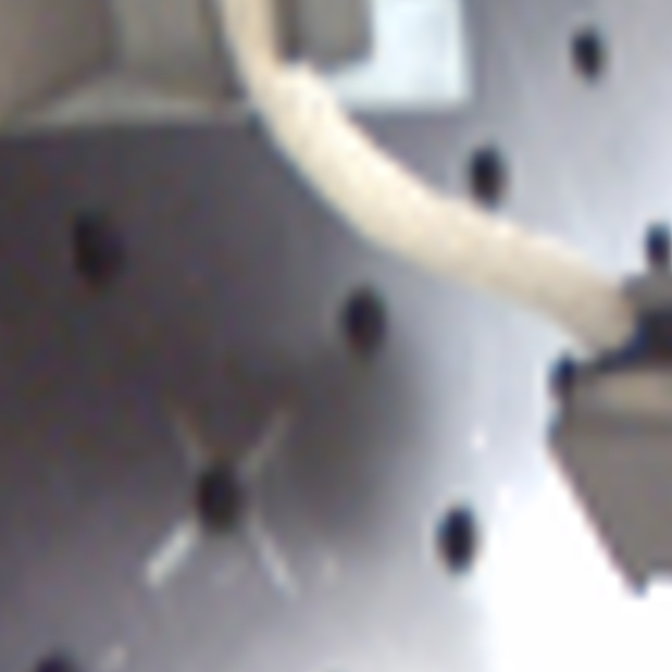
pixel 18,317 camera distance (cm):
13
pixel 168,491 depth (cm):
14
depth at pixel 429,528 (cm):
16
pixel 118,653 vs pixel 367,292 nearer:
pixel 118,653
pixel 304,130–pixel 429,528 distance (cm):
5
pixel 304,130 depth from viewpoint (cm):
12
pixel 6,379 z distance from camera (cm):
13
